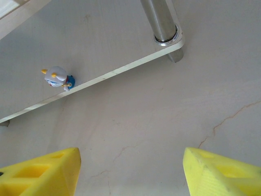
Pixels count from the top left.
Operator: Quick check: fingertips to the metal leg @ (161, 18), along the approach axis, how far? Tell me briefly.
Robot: About 10.7 cm, forward only.
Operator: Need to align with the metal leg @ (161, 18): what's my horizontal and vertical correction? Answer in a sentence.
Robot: Translate 2.9 cm to the right and 7.2 cm up.
